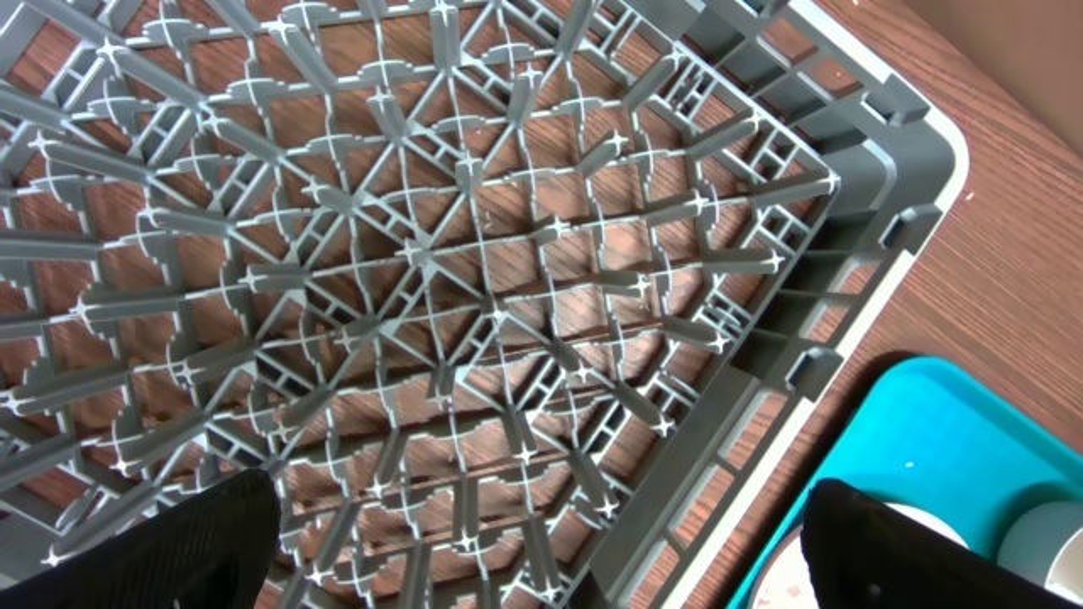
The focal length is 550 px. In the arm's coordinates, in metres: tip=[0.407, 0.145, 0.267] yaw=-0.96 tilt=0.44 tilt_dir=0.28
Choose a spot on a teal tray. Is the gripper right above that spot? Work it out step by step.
Teal tray: at (941, 450)
Going straight down, the gripper lands at: (479, 341)
Error right in the picture ≈ 0.351 m
Error up in the picture ≈ -0.087 m
Picture right, in the arm's axes = (cos(yaw), sin(yaw)) = (cos(-0.96), sin(-0.96)) = (0.574, -0.819)
Picture up, in the arm's axes = (-sin(yaw), cos(yaw)) = (0.819, 0.574)
Move = error right × picture right + error up × picture up = 0.351 × (0.574, -0.819) + (-0.087) × (0.819, 0.574) = (0.130, -0.337) m
New position = tip + move = (0.407, 0.145) + (0.130, -0.337) = (0.537, -0.192) m
Distance to move = √(0.130² + (-0.337)²) = 0.361 m
Lined up (within 0.02 m)? 0.361 ≥ 0.02, so no
